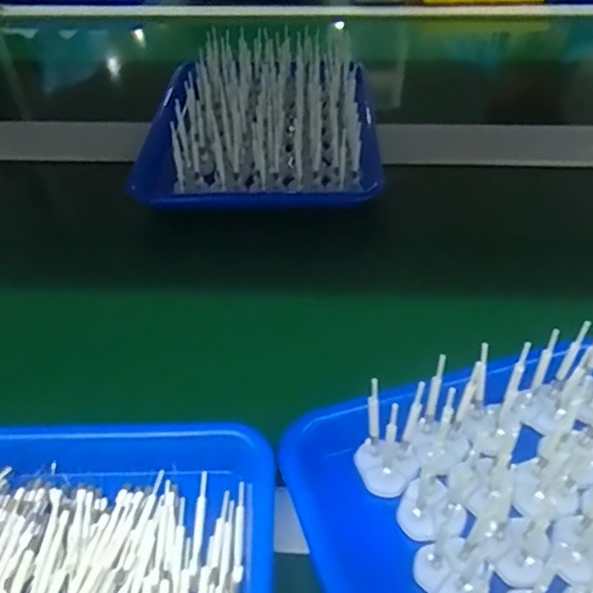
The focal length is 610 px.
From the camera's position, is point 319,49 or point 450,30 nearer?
point 319,49

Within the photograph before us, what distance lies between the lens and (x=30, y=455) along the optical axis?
1.219 feet

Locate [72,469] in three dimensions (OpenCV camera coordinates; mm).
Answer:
(-138, 107, 374)

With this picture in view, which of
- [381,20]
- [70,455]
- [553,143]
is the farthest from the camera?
[381,20]

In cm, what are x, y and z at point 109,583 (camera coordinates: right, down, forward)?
(-9.9, 15.2, 32.0)

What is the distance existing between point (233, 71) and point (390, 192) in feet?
0.771

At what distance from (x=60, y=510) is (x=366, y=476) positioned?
0.179 meters

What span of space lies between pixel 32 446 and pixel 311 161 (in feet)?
1.262

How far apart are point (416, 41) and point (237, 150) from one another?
653 mm

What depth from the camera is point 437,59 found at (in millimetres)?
1150

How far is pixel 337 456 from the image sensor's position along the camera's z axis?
379 mm

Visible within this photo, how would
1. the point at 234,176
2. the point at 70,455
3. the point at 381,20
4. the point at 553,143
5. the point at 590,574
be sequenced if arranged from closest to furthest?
the point at 590,574 < the point at 70,455 < the point at 234,176 < the point at 553,143 < the point at 381,20

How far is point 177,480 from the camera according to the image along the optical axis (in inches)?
14.59

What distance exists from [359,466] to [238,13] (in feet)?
3.249

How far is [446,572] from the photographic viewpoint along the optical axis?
321 millimetres

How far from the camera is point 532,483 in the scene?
0.350m

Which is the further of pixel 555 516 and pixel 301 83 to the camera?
pixel 301 83

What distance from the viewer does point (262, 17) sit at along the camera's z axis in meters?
1.121

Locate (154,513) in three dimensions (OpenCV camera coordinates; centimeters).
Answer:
(-8.2, 12.6, 35.1)

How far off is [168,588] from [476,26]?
1105 millimetres

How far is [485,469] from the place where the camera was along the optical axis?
353mm

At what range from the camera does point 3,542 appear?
33.1cm

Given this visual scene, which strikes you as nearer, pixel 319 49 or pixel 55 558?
pixel 55 558
